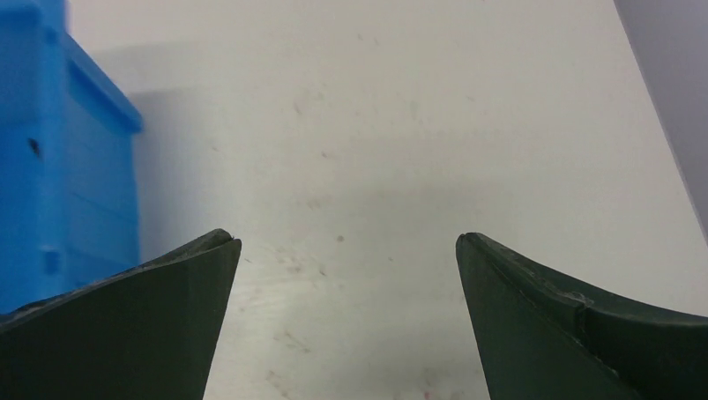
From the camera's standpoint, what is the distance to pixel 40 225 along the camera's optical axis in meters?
0.185

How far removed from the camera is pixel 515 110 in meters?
0.350

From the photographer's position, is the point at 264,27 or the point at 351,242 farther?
the point at 264,27

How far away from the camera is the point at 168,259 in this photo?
11.3cm

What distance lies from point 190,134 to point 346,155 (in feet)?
0.444

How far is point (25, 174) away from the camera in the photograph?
0.984 ft

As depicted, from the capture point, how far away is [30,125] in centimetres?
31.1

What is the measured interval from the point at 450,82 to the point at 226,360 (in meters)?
0.301

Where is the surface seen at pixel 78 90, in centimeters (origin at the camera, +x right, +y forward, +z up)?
(-17.4, 23.8, 6.9)

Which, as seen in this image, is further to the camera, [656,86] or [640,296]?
[656,86]

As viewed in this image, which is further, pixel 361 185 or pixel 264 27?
pixel 264 27

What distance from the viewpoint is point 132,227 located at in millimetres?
284

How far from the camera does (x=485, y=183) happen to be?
32.5cm

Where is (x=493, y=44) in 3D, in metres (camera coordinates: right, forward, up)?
(0.137, 0.372, 0.153)

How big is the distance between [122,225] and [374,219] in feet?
0.603

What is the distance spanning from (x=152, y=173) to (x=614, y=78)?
0.434 meters

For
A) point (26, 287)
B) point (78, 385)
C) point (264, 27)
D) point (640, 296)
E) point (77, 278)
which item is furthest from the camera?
point (264, 27)

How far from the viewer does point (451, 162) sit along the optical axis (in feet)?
1.082

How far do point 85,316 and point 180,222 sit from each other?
24.7cm

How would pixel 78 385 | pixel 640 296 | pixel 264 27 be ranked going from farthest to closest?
pixel 264 27 > pixel 640 296 > pixel 78 385

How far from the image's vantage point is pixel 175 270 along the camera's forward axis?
0.335ft

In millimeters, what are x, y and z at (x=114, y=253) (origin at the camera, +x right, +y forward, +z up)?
(-153, 243, -34)

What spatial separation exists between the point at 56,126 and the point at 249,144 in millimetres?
141
